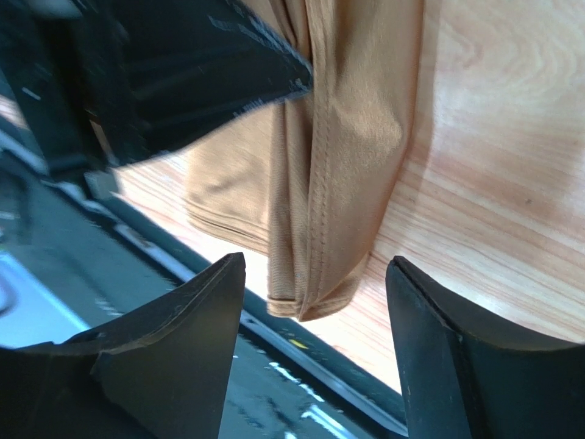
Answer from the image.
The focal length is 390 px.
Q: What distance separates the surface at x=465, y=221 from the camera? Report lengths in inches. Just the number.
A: 6.4
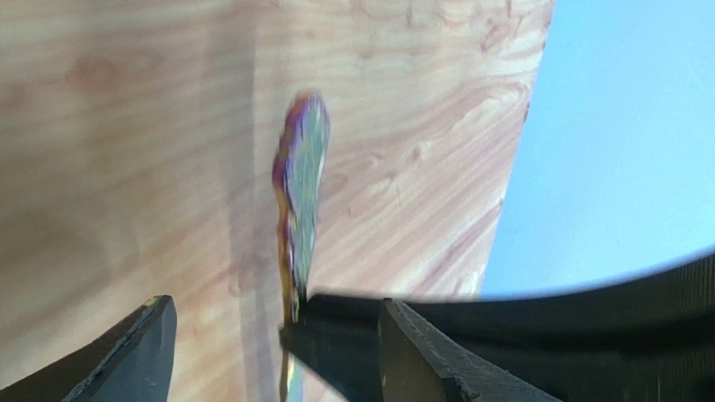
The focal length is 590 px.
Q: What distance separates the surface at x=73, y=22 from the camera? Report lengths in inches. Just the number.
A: 4.6
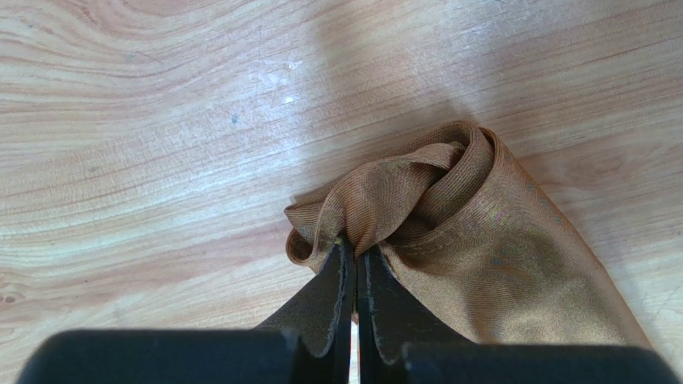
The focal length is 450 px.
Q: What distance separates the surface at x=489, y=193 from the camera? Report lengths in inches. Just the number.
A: 5.4
